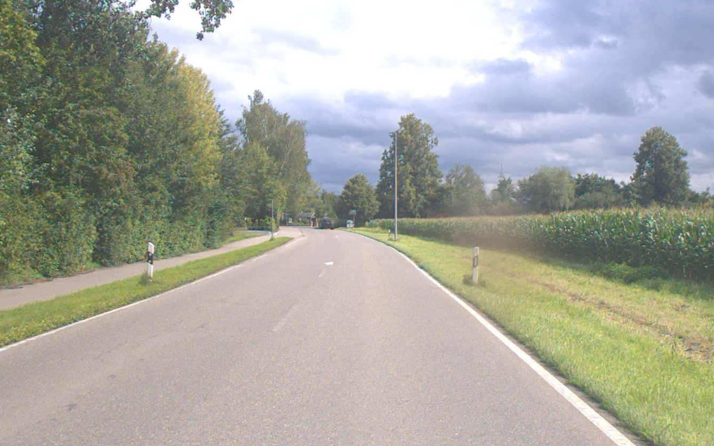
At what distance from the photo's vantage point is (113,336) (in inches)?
464

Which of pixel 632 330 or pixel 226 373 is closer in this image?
pixel 226 373

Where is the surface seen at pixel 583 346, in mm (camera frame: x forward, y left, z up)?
(10128, -2680, -1401)

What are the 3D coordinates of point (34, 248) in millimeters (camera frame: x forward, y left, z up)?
(26424, 9669, -740)

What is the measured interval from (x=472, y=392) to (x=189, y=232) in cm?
4301

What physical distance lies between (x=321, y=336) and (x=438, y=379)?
340cm

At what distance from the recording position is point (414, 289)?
20.0 meters

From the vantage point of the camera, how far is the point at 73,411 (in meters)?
7.04

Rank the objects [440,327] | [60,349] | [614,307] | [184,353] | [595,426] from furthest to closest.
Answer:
[614,307] > [440,327] > [60,349] > [184,353] > [595,426]

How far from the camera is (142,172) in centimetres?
3649

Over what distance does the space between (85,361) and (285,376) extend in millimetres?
2451

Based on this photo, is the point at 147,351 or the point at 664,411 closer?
the point at 664,411

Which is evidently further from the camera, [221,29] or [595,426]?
[221,29]

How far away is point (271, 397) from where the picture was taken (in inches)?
297

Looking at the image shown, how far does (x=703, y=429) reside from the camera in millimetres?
6235

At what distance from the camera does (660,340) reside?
11693 mm

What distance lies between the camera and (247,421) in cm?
662

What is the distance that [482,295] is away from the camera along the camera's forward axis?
1683 cm

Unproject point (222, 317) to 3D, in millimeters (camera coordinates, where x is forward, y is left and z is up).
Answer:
(13826, 2131, -1433)

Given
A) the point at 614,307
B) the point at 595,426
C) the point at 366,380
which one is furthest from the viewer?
the point at 614,307

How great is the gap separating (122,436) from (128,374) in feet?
8.44

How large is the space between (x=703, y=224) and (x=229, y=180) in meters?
41.1

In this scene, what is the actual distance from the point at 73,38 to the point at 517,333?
2355cm
